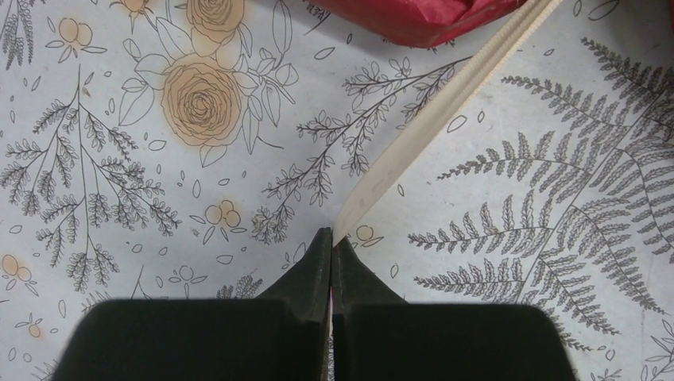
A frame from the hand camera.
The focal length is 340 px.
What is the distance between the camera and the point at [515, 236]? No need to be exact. 5 inches
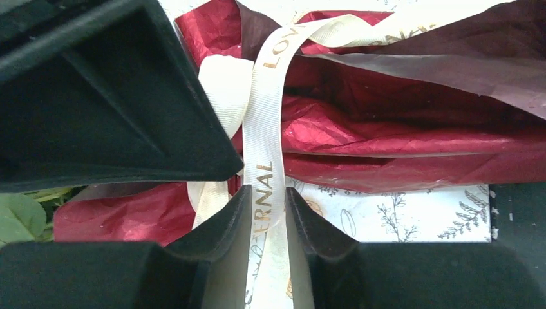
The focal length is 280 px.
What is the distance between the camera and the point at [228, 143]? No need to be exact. 5 inches
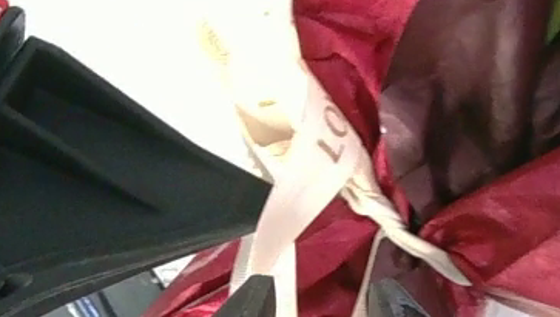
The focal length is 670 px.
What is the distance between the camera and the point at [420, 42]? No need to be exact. 7 inches
